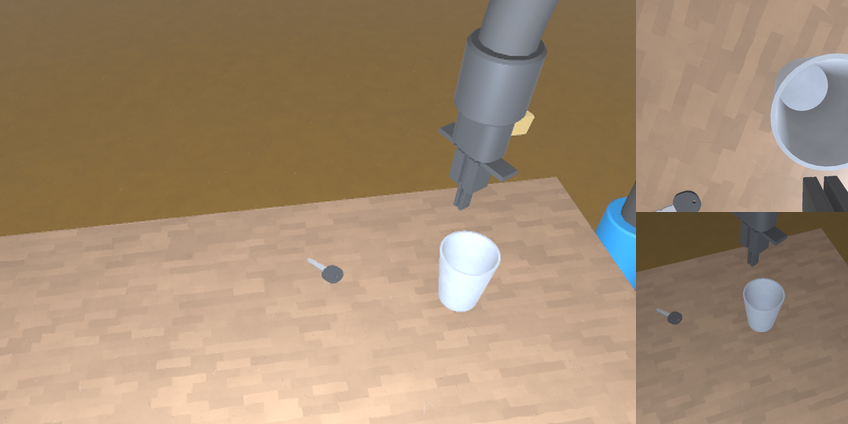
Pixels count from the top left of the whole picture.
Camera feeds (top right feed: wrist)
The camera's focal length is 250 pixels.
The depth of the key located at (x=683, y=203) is 26.5 centimetres.
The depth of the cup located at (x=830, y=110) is 21.0 centimetres.
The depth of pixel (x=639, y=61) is 22.9 centimetres.
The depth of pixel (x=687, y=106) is 23.9 centimetres.
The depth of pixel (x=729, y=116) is 24.1 centimetres.
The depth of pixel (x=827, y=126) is 19.7 centimetres.
